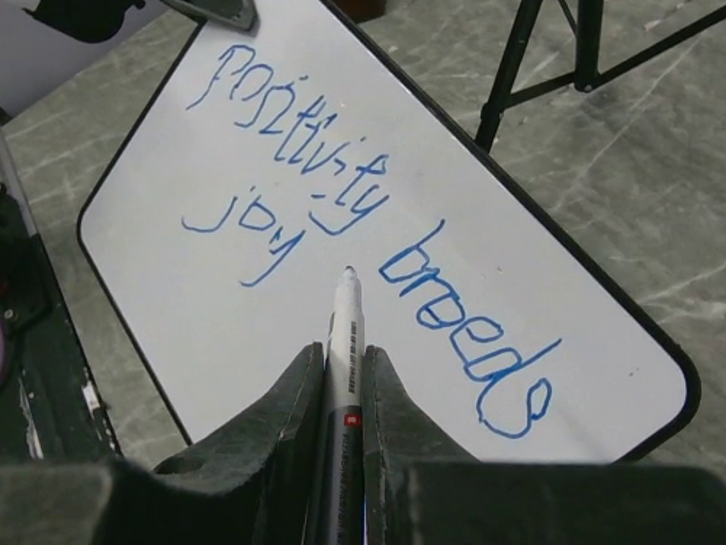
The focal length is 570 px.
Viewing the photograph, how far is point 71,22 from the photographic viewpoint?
47.7 centimetres

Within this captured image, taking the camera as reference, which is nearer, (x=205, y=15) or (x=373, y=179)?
(x=373, y=179)

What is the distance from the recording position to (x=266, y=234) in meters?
0.375

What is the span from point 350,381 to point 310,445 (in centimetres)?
2.5

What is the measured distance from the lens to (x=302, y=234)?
0.359 metres

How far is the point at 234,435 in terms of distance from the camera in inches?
3.60

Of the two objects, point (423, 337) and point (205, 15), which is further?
point (205, 15)

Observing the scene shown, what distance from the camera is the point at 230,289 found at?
0.387 m

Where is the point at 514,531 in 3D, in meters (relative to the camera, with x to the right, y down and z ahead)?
(0.009, 0.015, 0.032)

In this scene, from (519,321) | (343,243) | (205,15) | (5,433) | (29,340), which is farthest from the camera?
(29,340)

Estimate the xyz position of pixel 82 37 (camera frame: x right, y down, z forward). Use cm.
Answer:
(-23.8, -19.9, 48.9)

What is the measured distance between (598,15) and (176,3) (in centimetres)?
31.8

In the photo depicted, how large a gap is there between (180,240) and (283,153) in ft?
0.350

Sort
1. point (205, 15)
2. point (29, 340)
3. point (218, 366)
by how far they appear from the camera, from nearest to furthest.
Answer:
point (218, 366), point (205, 15), point (29, 340)

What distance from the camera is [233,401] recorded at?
375mm

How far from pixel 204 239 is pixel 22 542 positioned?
389 mm

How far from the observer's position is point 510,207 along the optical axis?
297 millimetres

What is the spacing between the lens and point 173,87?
17.71 inches

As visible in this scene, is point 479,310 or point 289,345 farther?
point 289,345

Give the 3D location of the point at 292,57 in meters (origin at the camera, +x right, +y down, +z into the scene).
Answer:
(-0.047, -0.143, 0.387)

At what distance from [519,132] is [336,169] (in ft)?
0.783

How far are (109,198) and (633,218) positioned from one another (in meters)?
0.424

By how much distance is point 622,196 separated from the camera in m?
0.460
